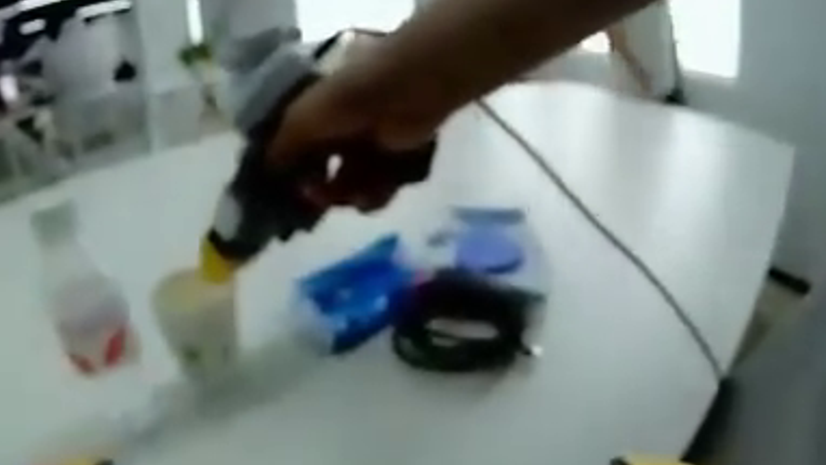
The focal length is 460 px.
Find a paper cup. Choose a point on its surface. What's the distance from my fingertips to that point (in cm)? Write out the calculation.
Where the fingertips would meet: pixel (346, 452), depth ~ 12.4 cm
Paper cup: pixel (195, 308), depth ~ 31.4 cm
Ahead = object depth - fingertip depth = 31.4 - 12.4 = 19.0 cm
Right of the fingertips ~ -11.2 cm
Down from the fingertips ~ -2.7 cm
Distance = sqrt(ahead**2 + right**2 + down**2) = sqrt(19.0**2 + (-11.2)**2 + (-2.7)**2) = 22.2 cm
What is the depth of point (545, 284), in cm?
41.6
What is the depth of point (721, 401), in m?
0.27
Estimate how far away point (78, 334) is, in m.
0.25
